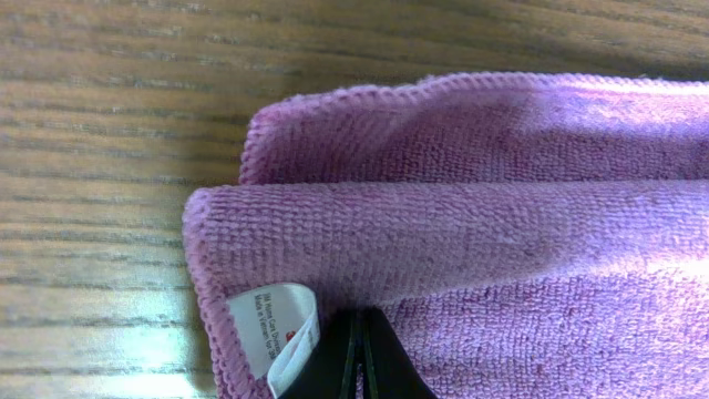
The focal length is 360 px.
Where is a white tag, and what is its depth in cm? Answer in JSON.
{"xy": [274, 309], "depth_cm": 7.9}
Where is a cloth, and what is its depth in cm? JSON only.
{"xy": [479, 201], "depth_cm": 8.4}
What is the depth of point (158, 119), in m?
0.08
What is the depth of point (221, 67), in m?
0.08
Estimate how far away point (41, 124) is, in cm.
8.0
